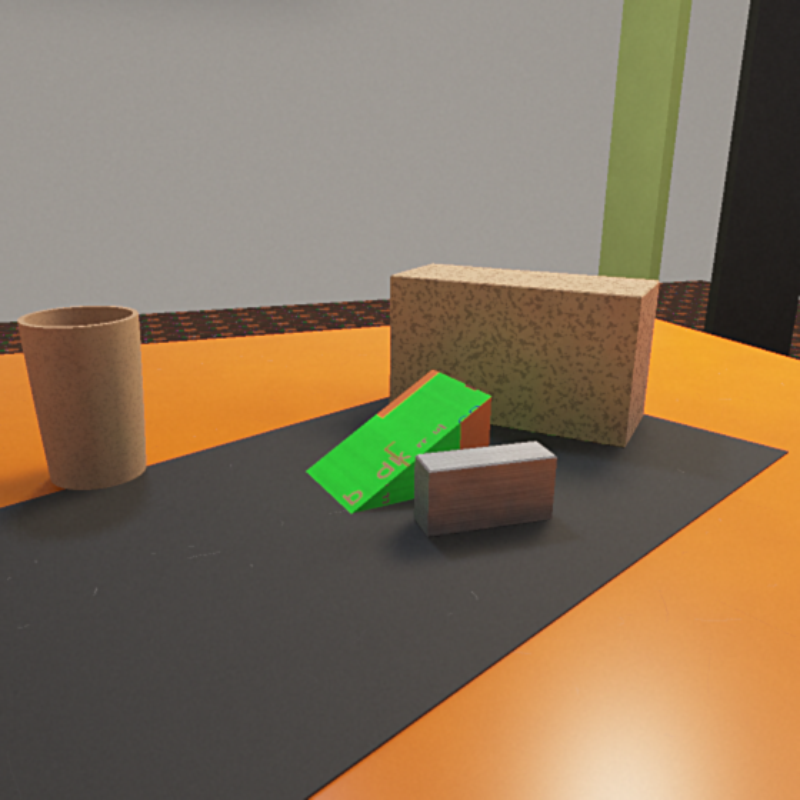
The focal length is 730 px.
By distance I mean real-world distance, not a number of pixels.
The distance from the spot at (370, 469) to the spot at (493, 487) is 0.068 metres.
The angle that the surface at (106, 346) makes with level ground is 88°.
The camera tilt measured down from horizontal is 18°.
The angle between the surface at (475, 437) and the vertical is 0°.
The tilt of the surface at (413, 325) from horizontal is 90°.
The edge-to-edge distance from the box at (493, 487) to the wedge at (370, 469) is 0.018 metres.
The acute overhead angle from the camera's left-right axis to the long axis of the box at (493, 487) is 17°.
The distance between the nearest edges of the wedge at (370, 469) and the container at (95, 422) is 0.083 metres.
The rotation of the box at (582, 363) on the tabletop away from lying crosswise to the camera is 27°.
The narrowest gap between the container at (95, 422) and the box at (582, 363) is 0.155 metres.
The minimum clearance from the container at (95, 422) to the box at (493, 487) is 0.144 metres.
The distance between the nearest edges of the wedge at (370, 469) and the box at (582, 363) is 0.048 metres.
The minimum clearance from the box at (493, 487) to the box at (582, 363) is 0.092 metres.
